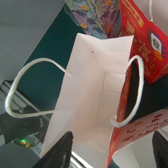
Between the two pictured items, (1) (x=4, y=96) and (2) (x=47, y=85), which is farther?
(1) (x=4, y=96)

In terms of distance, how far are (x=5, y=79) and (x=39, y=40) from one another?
0.851ft

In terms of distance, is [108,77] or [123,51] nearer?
[123,51]

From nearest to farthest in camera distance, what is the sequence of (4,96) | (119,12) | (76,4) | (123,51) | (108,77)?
(123,51)
(76,4)
(119,12)
(108,77)
(4,96)

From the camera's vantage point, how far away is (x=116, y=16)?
0.329m

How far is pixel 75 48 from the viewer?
23.3 centimetres

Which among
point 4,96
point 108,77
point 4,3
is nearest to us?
point 108,77

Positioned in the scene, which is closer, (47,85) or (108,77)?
(108,77)

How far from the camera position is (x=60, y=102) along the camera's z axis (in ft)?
0.730

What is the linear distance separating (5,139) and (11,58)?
0.387 meters

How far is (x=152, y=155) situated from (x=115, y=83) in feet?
0.865

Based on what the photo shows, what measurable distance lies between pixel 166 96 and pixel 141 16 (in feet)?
0.993

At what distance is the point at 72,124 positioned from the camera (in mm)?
268

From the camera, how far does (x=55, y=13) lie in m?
0.658

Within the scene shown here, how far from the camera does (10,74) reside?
0.680 meters

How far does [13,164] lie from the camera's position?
545 millimetres

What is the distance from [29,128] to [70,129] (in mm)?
265

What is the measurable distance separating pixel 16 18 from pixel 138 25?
22.51 inches

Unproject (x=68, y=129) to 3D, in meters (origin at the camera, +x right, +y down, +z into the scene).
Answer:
(-0.031, 0.092, 0.254)

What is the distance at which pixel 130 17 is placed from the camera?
240 mm

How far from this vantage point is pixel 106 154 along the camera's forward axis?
0.677 ft

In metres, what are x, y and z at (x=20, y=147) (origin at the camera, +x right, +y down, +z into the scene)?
(-0.258, 0.253, 0.551)

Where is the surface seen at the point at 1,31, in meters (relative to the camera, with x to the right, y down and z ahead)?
(-0.346, -0.220, 0.560)
